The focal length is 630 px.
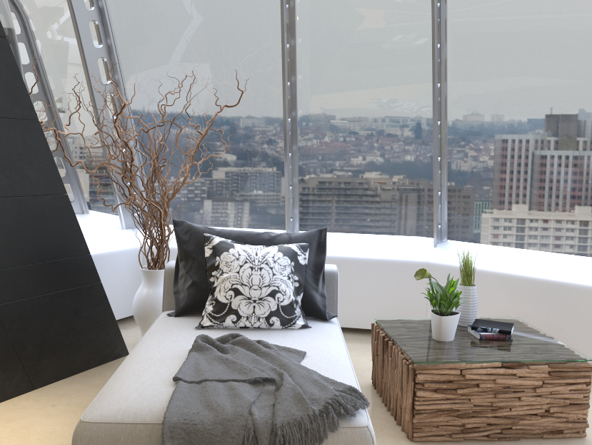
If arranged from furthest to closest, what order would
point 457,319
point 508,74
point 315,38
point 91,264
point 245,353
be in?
point 315,38 > point 508,74 > point 91,264 > point 457,319 > point 245,353

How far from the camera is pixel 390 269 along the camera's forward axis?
16.6ft

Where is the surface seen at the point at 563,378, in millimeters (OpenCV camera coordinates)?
(1380, 800, 3277)

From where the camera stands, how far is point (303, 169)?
17.9 ft

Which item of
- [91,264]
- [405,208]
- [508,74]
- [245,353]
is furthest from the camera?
[405,208]

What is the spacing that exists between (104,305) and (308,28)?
8.56ft

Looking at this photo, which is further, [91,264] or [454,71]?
[454,71]

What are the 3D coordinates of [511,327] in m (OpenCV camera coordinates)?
(1.24, 0.60, 3.66)

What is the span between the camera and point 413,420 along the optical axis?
3233mm

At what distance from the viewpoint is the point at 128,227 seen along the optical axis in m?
5.67

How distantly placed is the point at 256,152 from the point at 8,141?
2.32 meters

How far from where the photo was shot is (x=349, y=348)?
478 centimetres

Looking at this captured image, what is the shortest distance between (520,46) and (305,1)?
5.42 ft

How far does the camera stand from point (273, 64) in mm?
5138

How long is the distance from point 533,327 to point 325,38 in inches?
105

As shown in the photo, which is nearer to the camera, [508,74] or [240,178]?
[508,74]

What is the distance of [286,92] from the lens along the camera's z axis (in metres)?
4.93

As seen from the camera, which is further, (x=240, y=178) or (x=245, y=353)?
(x=240, y=178)

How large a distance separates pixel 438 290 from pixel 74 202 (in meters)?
3.09

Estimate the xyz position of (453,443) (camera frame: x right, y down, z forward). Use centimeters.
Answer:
(80, 112, 324)

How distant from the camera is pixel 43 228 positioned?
148 inches

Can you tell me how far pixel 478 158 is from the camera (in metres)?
4.99

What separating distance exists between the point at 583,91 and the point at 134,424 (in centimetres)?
359
